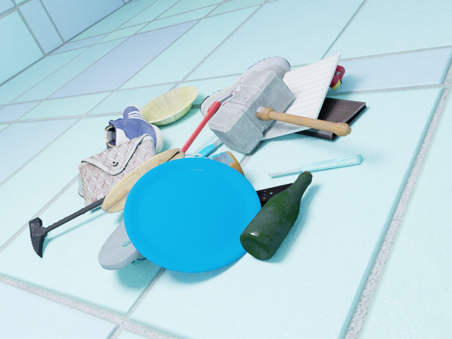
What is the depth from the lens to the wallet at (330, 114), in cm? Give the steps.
Edge pixels: (296, 132), (365, 103)
Physical size across the view ~ 14.8 cm
Size in pixels = sqrt((365 - 296)**2 + (132 - 103)**2) = 75 px
Focal length ~ 460 px
Depth = focal length * physical size / size in pixels = 460 * 14.8 / 75 = 90.8 cm
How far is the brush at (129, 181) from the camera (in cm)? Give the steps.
Edge pixels: (103, 211), (176, 148)
Physical size across the view ~ 19.1 cm
Size in pixels = sqrt((176 - 103)**2 + (211 - 148)**2) = 96 px
Depth = focal length * physical size / size in pixels = 460 * 19.1 / 96 = 91.5 cm
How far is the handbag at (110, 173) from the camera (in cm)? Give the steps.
Edge pixels: (78, 185), (155, 149)
Physical size across the view ~ 18.5 cm
Size in pixels = sqrt((155 - 78)**2 + (185 - 149)**2) = 85 px
Depth = focal length * physical size / size in pixels = 460 * 18.5 / 85 = 100.1 cm
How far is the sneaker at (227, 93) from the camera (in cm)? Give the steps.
Edge pixels: (200, 104), (288, 62)
Physical size across the view ~ 22.6 cm
Size in pixels = sqrt((288 - 200)**2 + (104 - 62)**2) = 98 px
Depth = focal length * physical size / size in pixels = 460 * 22.6 / 98 = 106.1 cm
